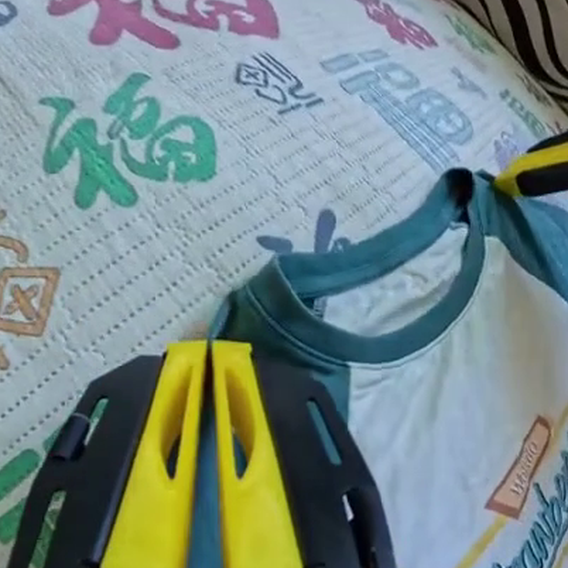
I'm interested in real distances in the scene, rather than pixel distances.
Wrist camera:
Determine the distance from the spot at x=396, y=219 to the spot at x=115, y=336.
Approximately 19.6 cm
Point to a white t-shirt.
x=455, y=406
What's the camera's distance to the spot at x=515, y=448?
Approximately 23.4 cm
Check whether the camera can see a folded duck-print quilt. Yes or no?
No
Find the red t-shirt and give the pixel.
I can't spot any red t-shirt.
